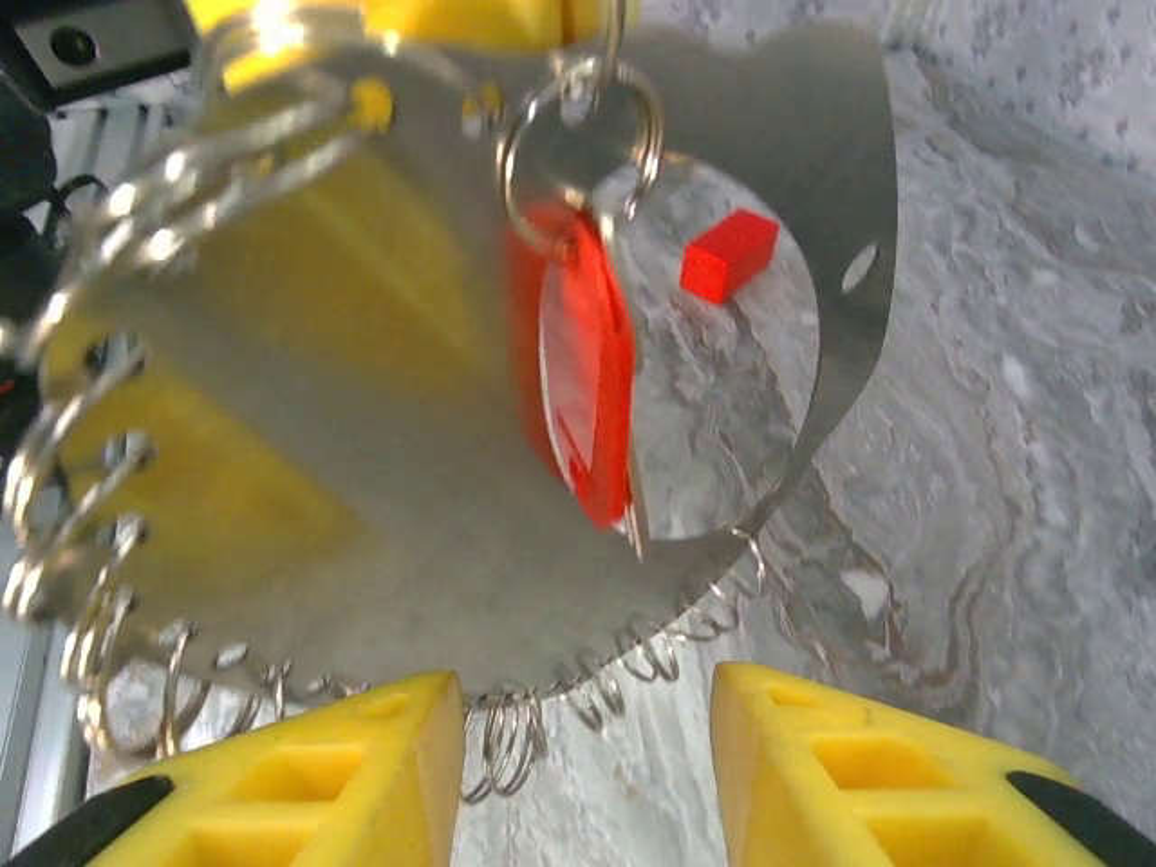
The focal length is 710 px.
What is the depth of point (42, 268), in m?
0.335
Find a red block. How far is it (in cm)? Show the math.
Location: (732, 251)
Edges: (708, 230), (749, 278)
Size in pixels = √((749 - 708)² + (278 - 230)²) = 63 px
Actual size ≈ 3.8 cm
Distance = focal length · actual size / size in pixels = 710 · 3.8 / 63 = 42.8 cm
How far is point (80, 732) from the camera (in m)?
0.242
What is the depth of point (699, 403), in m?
0.360
